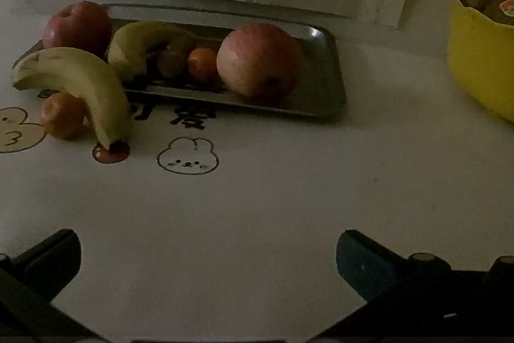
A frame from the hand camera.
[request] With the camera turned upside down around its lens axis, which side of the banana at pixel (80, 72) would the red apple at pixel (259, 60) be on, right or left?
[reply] Left
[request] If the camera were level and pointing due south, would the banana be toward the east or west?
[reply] East
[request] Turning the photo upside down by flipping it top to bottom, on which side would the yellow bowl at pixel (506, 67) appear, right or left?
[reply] Right
